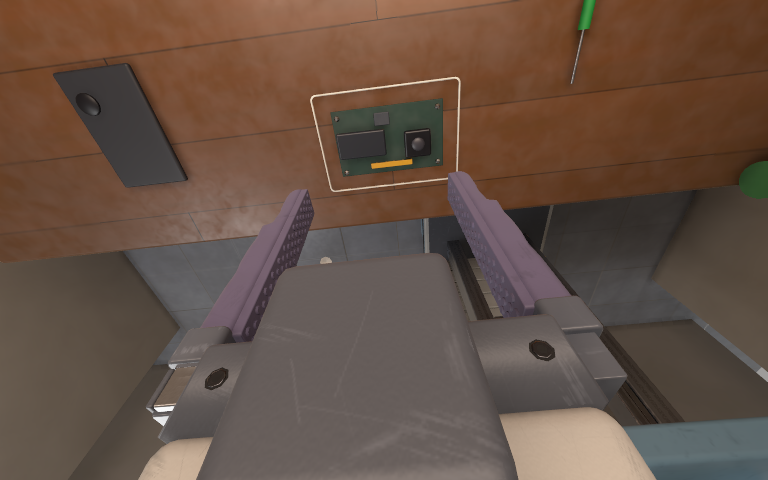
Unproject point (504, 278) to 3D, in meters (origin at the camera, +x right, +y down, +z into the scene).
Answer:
(0.039, 0.013, 0.091)

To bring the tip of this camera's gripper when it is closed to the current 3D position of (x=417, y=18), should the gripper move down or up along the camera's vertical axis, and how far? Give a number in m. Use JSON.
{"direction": "up", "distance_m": 0.313}

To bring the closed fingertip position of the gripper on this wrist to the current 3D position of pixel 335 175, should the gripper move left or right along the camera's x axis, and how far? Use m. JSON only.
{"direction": "left", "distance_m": 0.094}

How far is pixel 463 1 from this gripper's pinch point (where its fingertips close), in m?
0.434

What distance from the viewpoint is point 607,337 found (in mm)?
793

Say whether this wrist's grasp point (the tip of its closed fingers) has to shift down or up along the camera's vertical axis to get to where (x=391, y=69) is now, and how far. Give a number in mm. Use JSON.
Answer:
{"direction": "up", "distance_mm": 256}

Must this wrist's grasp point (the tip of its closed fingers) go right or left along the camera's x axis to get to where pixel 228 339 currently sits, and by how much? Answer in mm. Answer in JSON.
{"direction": "left", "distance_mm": 41}

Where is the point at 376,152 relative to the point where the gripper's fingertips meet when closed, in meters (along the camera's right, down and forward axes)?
(-0.011, -0.137, 0.360)

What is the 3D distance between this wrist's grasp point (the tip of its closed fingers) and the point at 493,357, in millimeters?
124

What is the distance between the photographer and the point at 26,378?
1110 mm

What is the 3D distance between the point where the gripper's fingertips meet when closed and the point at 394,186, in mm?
420

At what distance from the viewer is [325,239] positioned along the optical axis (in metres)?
1.531

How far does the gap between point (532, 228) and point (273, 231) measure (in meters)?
1.338

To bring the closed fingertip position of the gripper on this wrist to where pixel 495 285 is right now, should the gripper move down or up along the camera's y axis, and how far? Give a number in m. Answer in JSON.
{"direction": "down", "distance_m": 0.043}

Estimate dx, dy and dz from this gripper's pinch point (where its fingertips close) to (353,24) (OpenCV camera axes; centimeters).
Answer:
(-4.4, -30.6, 26.7)

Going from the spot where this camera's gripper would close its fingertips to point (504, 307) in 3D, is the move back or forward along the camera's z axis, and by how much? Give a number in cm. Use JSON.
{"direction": "back", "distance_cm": 7.3}

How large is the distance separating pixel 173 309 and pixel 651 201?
2.822 metres

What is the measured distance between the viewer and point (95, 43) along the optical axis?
0.441 metres

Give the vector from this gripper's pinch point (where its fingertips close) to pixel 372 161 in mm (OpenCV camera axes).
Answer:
(-19, -125, 379)

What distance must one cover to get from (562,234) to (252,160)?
5.217 feet
